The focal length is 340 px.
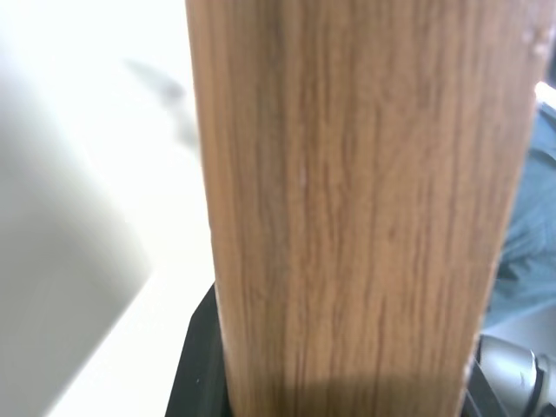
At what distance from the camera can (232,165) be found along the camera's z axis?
0.05m

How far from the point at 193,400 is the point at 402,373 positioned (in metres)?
0.04

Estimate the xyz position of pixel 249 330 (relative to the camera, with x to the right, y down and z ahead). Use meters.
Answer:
(-0.004, 0.019, 0.053)

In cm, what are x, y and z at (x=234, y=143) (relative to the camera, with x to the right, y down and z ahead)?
(-0.6, -0.9, 4.5)

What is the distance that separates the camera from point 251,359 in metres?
0.06

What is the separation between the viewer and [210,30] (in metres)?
0.04

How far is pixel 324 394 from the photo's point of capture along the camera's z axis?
0.181 ft

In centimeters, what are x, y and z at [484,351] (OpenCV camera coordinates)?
(17.0, 11.7, 27.8)

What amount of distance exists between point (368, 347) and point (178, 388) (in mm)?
34

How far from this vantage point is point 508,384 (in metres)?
0.26

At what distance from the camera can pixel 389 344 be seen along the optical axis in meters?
0.05

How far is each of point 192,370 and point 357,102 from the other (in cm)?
5.3

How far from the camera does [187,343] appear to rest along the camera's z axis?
6.6 cm

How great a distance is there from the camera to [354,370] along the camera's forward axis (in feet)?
0.18

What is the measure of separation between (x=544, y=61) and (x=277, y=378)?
0.187 feet

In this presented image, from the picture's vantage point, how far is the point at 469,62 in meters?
0.04
